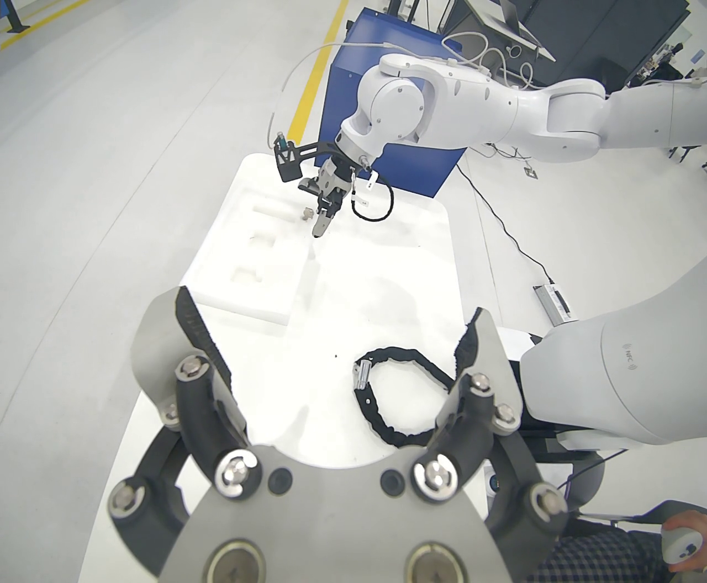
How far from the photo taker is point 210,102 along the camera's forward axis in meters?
1.709

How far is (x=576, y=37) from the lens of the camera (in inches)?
108.01

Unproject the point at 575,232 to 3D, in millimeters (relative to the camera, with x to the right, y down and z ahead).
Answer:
(1903, -514, 2029)

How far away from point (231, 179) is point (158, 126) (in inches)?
24.31

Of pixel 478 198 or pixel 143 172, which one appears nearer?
pixel 143 172

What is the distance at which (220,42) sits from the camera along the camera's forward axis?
6.959ft

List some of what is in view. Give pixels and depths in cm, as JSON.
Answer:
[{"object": "blue cabinet", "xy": [420, 169], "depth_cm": 78.2}, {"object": "lock", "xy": [397, 387], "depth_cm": 49.6}]

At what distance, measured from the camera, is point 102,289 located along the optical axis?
102.7 centimetres

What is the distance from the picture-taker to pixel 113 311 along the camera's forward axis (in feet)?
3.284

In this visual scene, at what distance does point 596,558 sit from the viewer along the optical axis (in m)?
0.471

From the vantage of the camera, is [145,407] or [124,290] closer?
[145,407]

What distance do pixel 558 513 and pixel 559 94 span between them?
1.691 ft

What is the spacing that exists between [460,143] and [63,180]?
1790 millimetres

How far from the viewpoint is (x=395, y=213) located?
730 millimetres

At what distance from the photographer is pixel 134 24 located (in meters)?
2.043

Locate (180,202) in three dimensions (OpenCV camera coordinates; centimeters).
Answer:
(-79.1, -47.1, 129.4)

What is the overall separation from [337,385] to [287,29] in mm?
3477

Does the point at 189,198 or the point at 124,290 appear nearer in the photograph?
the point at 124,290
